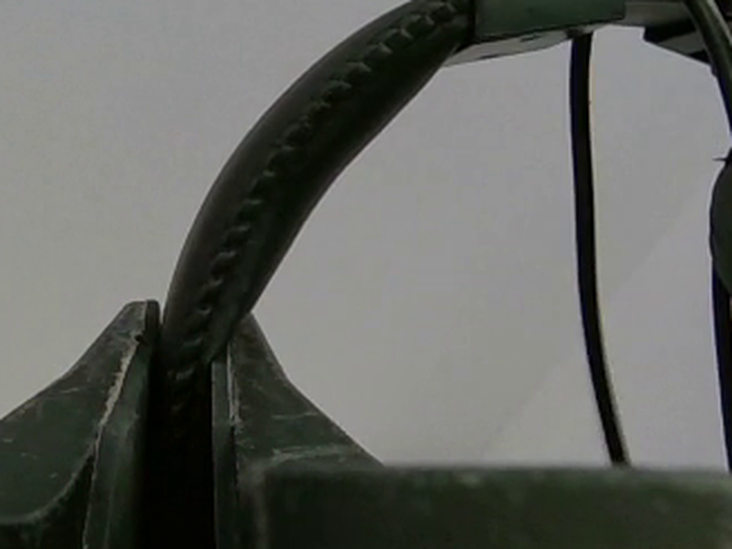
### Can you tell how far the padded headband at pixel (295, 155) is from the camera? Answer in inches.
Looks like 4.7 in.

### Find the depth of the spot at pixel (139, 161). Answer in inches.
Looks like 22.1 in.

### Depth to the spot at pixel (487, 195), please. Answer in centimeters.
It's roughly 73.8 cm from the lens.

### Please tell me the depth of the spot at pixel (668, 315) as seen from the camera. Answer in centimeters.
Somewhere near 85.8 cm.

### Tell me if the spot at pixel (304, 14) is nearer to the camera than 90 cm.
Yes

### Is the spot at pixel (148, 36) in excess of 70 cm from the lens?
No

